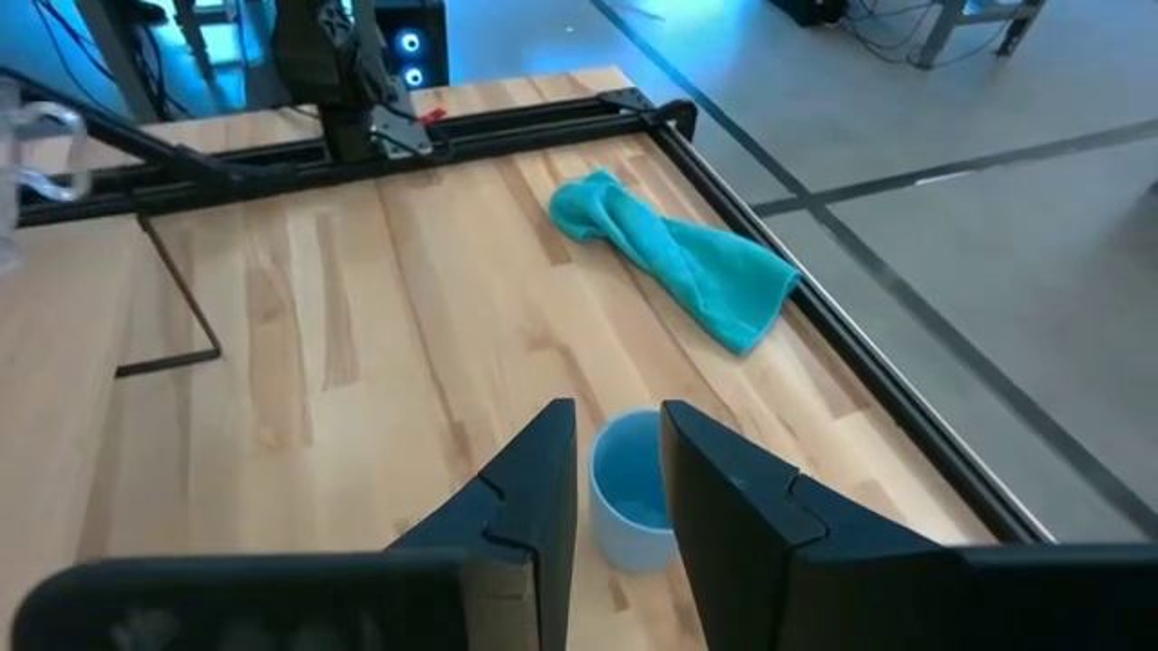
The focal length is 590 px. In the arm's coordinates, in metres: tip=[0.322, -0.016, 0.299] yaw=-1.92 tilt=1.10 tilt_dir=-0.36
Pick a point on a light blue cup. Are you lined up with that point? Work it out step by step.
Light blue cup: pixel (645, 530)
Going straight down, the gripper lands: below the image
Error right in the image ≈ 0.034 m
Error up in the image ≈ 0.072 m
Image right, in the arm's axes = (cos(yaw), sin(yaw)) = (cos(-1.92), sin(-1.92)) = (-0.342, -0.940)
Image up, in the arm's axes = (-sin(yaw), cos(yaw)) = (0.940, -0.342)
Move = error right × image right + error up × image up = 0.034 × (-0.342, -0.940) + 0.072 × (0.940, -0.342) = (0.056, -0.057) m
Target = tip + move = (0.322, -0.016) + (0.056, -0.057) = (0.378, -0.073) m
Distance to move = √(0.056² + (-0.057)²) = 0.080 m
Lined up (within 0.02 m)? 0.080 ≥ 0.02, so no
